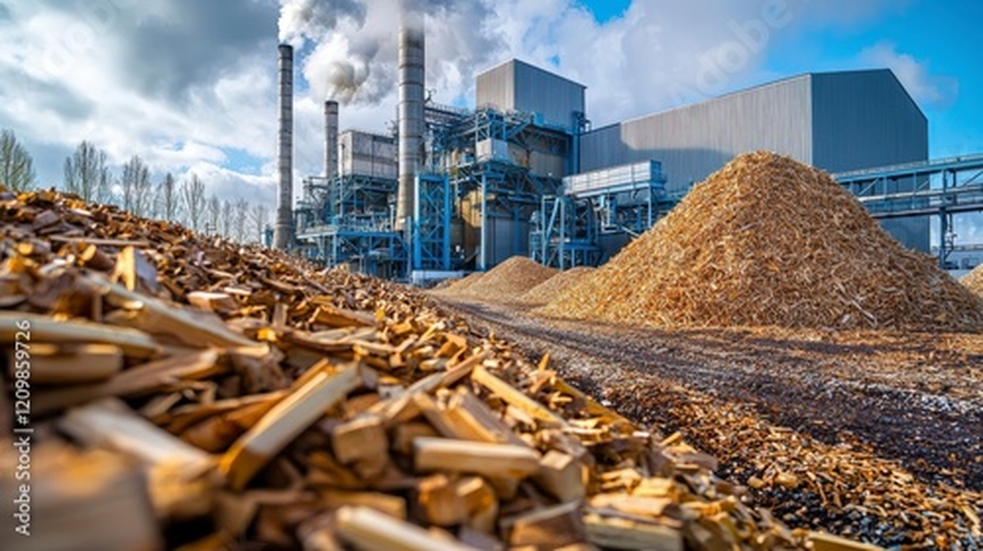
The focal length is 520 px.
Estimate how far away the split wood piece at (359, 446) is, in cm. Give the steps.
Opposite edges: (367, 414), (367, 478)
Physical span ≈ 19.8 cm
Apparent span = 478 - 414 = 64 px
Distance = focal length * physical span / apparent span = 520 * 19.8 / 64 = 160.9 cm
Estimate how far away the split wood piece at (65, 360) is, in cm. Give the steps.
Opposite edges: (8, 362), (123, 362)
Physical span ≈ 34.8 cm
Apparent span = 123 - 8 = 115 px
Distance = focal length * physical span / apparent span = 520 * 34.8 / 115 = 157.4 cm
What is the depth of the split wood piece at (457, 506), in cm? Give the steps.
Opposite edges: (416, 496), (497, 506)
Physical span ≈ 24.1 cm
Apparent span = sqrt((497 - 416)^2 + (506 - 496)^2) = 82 px
Distance = focal length * physical span / apparent span = 520 * 24.1 / 82 = 152.8 cm
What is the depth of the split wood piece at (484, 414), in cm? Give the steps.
Opposite edges: (457, 388), (525, 445)
Physical span ≈ 34.1 cm
Apparent span = sqrt((525 - 457)^2 + (445 - 388)^2) = 89 px
Distance = focal length * physical span / apparent span = 520 * 34.1 / 89 = 199.2 cm
